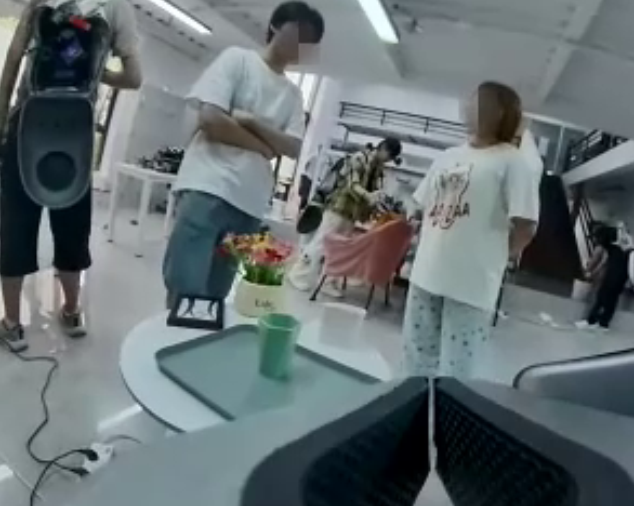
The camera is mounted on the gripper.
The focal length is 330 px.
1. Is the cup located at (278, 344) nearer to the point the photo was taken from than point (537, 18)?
yes
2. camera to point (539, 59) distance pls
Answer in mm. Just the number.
2405
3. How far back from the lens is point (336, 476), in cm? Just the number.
7.0
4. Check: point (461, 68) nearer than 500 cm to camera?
yes
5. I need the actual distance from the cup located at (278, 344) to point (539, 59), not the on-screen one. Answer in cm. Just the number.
357.0
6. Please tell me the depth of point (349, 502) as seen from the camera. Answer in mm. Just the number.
72
